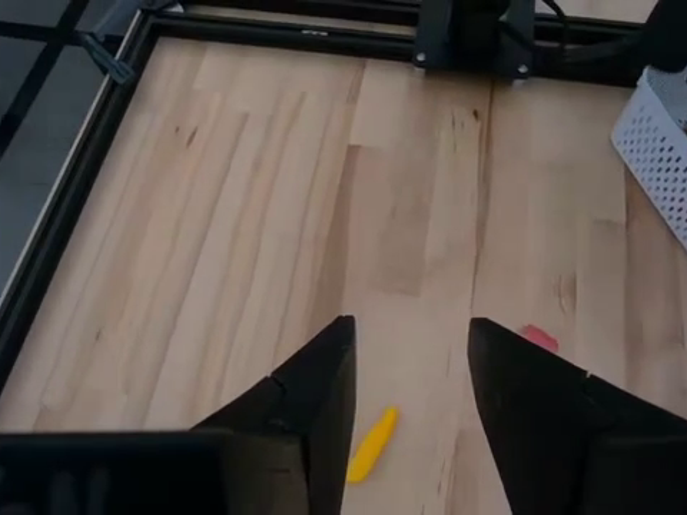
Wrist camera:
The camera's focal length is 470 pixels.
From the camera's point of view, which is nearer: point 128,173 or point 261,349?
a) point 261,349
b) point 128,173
a)
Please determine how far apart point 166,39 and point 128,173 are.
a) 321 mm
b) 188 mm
b)
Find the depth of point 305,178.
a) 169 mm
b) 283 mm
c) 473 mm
c)
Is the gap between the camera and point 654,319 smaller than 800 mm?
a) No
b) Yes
b)
